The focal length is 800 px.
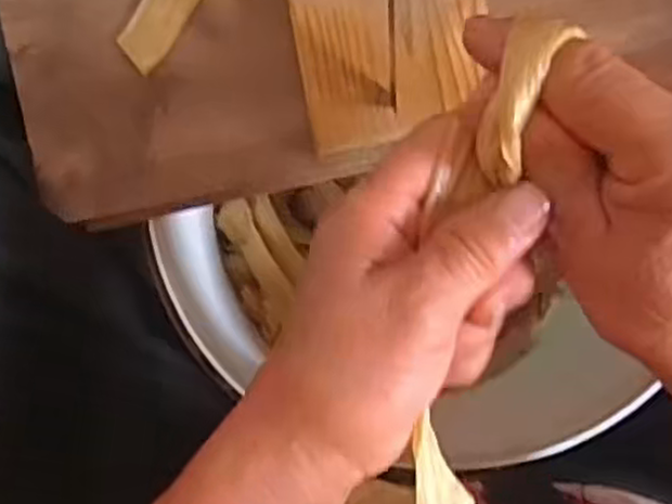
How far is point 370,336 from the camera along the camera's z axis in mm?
238

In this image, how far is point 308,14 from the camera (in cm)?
38.4

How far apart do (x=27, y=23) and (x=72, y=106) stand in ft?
0.159

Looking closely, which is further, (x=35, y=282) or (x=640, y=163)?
(x=35, y=282)

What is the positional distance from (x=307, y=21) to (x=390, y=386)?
0.209 metres

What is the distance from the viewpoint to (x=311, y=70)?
385 mm

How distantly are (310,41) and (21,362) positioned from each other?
0.702 feet

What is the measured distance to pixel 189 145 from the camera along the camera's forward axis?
1.336 feet

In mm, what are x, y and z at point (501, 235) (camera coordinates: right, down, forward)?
(49, -5, 251)

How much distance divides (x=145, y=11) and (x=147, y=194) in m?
0.093

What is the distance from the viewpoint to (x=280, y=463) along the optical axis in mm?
245

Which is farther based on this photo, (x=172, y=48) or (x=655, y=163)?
(x=172, y=48)

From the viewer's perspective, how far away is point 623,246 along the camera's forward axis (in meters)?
0.248

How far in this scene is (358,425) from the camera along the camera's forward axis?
0.242 metres

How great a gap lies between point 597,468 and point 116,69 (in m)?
0.374

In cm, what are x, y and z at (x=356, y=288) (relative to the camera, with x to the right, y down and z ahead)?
(0.5, 1.1, 24.7)

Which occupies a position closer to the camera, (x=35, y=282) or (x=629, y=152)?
(x=629, y=152)

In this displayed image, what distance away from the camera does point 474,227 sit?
0.833ft

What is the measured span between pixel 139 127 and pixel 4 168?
0.072m

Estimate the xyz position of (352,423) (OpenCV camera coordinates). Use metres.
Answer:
(0.005, 0.052, 0.241)

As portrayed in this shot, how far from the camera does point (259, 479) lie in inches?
9.71
